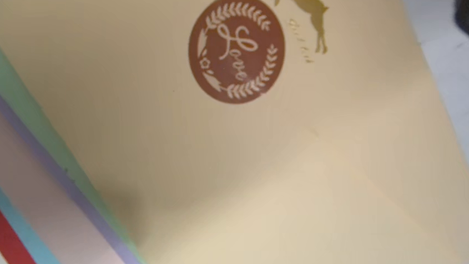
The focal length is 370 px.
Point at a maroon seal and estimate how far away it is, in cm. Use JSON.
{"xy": [236, 36], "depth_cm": 12.1}
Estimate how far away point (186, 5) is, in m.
0.117
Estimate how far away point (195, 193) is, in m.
0.130
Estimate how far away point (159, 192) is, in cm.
12.9
